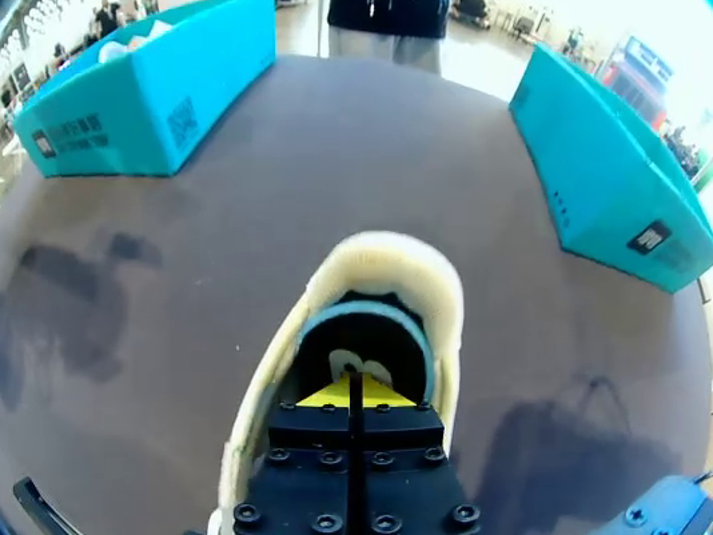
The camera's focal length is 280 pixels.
sensor-to-surface at (x=580, y=138) distance ... 206 mm
sensor-to-surface at (x=521, y=300) distance ... 208 mm
sensor-to-surface at (x=466, y=344) distance ... 187 mm
sensor-to-surface at (x=279, y=304) distance ... 187 mm
